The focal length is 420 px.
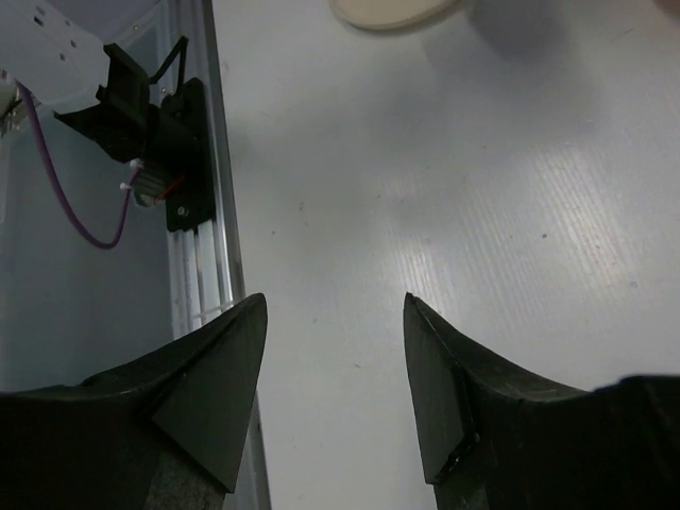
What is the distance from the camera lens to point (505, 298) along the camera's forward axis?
0.306 metres

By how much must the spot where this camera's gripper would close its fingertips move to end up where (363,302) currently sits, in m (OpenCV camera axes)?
(0.019, 0.024, 0.213)

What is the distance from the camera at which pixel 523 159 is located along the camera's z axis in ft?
1.056

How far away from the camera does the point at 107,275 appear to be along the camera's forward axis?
1.810 ft

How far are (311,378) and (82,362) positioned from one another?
0.356 metres

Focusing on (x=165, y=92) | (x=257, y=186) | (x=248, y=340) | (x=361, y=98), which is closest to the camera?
(x=248, y=340)

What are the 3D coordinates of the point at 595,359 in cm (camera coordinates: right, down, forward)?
(16.1, 7.0, 27.0)

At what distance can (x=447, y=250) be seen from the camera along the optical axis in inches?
13.18

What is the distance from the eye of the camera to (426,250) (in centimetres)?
34.3

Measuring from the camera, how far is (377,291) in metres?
0.358

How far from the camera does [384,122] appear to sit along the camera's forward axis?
1.287 ft

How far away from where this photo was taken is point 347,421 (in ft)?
1.134

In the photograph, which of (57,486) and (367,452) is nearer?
(57,486)

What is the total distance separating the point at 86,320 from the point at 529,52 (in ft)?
1.964

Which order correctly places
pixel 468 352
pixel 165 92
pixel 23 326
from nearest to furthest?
1. pixel 468 352
2. pixel 165 92
3. pixel 23 326

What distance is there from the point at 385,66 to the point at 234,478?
38.8cm

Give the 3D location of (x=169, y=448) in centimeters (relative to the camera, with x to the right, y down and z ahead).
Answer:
(-3.1, 3.4, 7.2)

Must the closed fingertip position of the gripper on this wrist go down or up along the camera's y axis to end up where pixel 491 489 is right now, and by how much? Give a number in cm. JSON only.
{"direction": "down", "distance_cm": 1.8}

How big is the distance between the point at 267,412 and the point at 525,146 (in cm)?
32.0

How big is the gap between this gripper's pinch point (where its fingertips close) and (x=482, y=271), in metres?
0.200

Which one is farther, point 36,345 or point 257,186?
point 36,345

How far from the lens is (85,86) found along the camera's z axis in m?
0.356

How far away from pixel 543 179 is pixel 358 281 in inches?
6.65

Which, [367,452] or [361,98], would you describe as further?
[361,98]

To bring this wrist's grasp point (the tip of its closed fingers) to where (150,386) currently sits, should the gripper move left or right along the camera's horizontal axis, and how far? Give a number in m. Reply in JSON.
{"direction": "left", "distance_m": 0.028}

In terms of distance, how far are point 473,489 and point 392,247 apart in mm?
293

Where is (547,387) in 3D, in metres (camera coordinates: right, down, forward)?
(0.034, 0.023, 0.071)
